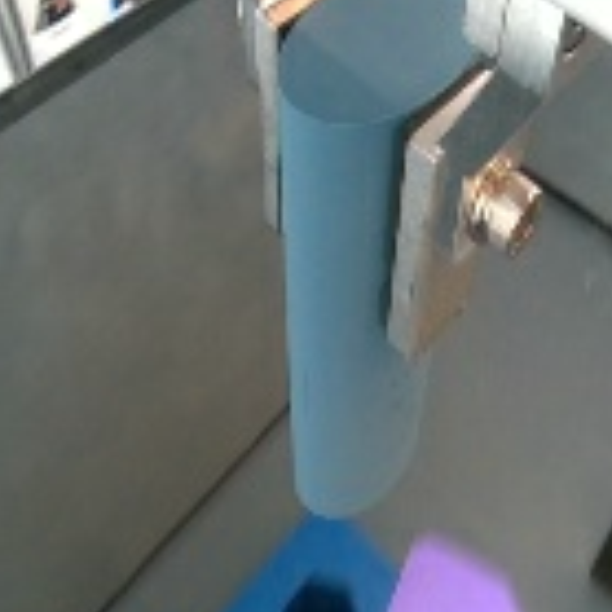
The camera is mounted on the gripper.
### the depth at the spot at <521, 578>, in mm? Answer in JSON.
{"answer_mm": 426}

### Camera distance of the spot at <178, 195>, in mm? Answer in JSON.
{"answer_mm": 457}

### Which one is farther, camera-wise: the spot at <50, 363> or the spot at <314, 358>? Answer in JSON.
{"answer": "spot at <50, 363>"}

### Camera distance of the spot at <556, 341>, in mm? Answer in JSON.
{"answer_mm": 529}

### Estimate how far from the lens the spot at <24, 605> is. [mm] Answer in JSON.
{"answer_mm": 391}

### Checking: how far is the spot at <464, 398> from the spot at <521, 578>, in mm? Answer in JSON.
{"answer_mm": 111}

